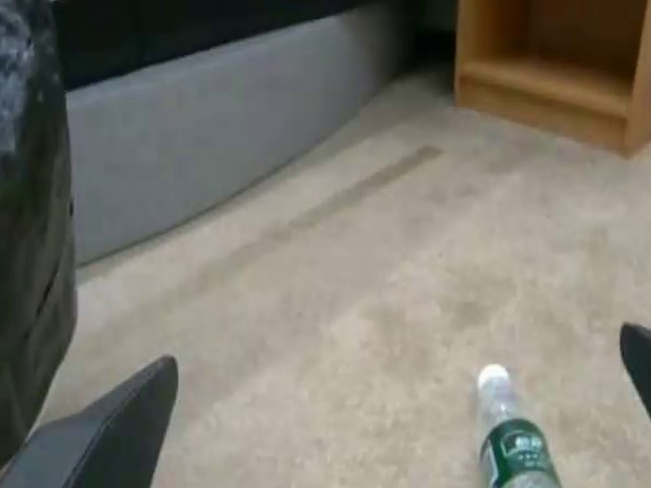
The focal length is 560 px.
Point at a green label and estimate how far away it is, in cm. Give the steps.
Pixel: (519, 470)
Endpoints: (483, 466), (546, 444)
Size in pixels = sqrt((546 - 483)**2 + (466 - 444)**2) = 67 px
Real size ~ 5.2 cm
Depth = focal length * real size / size in pixels = 560 * 5.2 / 67 = 43.5 cm
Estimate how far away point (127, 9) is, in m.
0.752
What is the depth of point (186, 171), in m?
0.861
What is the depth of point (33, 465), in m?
0.090
